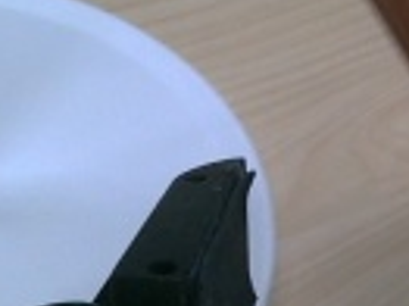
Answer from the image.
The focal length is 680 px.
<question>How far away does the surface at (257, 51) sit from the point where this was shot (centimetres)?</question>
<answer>around 31.8 centimetres</answer>
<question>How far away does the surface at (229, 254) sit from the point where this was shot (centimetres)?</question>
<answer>around 9.3 centimetres</answer>
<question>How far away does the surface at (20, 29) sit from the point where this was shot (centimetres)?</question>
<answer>around 28.0 centimetres</answer>
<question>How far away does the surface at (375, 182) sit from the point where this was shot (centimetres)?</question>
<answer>around 27.9 centimetres</answer>
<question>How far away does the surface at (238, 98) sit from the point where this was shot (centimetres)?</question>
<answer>around 29.5 centimetres</answer>
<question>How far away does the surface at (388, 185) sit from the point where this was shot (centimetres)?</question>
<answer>around 27.9 centimetres</answer>
